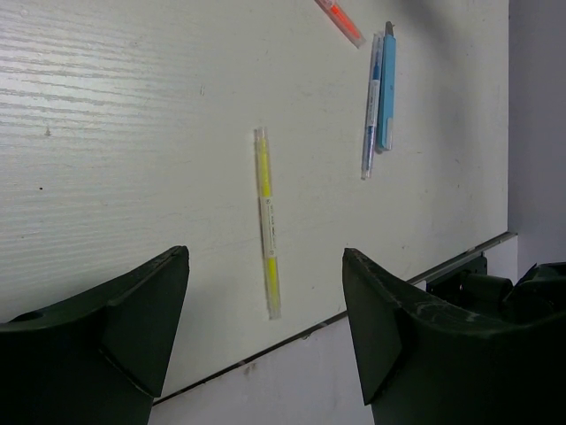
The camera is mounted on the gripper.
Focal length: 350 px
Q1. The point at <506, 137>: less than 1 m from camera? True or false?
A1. true

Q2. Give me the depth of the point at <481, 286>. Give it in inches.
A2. 19.0 in

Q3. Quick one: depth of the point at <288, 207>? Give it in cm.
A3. 29.1 cm

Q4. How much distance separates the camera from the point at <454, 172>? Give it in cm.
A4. 50.0 cm

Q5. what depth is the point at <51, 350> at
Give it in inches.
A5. 2.4 in

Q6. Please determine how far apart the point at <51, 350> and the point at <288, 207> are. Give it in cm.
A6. 23.8 cm

